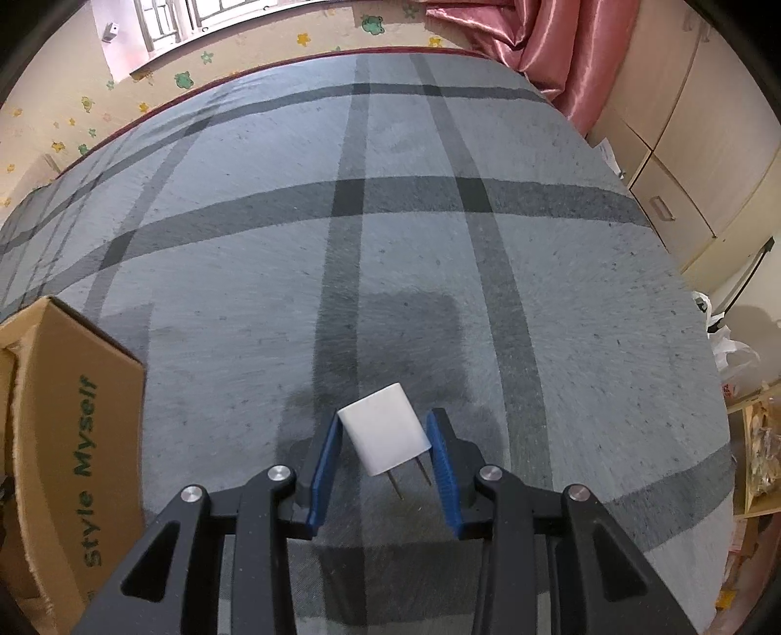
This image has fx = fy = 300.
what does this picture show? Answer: a gripper is holding a small white block with two thin prongs over a grey plaid surface, with a cardboard box off to the left.
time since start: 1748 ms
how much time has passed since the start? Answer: 1748 ms have passed since the start.
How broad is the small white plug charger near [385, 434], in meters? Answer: 0.027
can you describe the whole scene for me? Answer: it's a room seen from above a big grey surface with darker plaid stripes, where two dark gripper fingers with blue pads hold a small white object. a cardboard box sits on the left, and there are pale cabinets and some plastic bags on the right. at the back there's a window, a shiny pink curtain and a cream wall with little colorful shapes on it.
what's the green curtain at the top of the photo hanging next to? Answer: the curtain is actually pink, and it's hanging next to some pale cabinets.
